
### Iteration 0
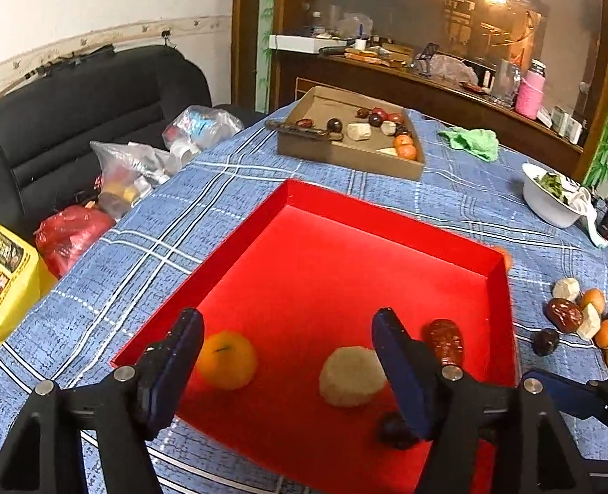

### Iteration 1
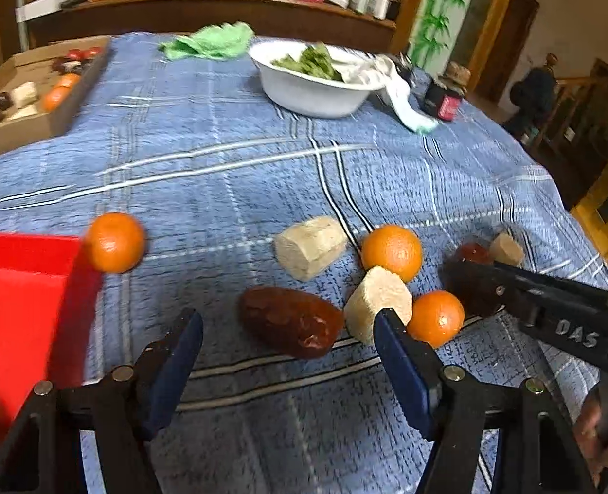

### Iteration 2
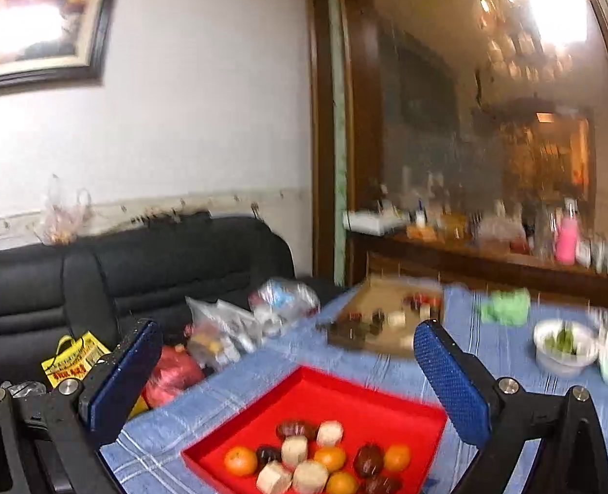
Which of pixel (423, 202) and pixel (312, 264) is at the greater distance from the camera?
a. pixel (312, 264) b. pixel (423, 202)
a

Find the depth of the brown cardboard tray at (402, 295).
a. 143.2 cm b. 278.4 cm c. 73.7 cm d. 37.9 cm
c

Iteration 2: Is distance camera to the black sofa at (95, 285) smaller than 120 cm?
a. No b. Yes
b

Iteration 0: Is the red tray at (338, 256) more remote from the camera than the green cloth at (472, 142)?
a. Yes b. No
b

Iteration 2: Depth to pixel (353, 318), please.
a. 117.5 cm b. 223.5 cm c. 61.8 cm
c

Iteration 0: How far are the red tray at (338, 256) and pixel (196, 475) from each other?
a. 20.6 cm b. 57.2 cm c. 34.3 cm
a

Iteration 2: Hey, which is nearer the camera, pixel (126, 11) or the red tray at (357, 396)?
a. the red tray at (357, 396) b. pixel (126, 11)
a

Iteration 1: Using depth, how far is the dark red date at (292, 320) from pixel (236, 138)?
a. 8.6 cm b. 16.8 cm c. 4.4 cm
b

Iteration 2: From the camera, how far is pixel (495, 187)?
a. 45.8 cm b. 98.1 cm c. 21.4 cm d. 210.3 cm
b

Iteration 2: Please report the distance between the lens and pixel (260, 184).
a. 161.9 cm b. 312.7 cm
a

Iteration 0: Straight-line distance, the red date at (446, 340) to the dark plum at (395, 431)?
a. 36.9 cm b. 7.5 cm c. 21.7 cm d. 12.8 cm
b

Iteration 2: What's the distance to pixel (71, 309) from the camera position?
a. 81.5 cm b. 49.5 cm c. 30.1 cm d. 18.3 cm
a

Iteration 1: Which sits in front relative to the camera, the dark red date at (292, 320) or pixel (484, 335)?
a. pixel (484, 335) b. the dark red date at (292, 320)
b

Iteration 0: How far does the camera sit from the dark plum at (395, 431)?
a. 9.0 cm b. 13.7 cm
b

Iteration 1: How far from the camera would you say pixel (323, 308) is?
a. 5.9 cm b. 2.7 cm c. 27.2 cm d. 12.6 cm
d

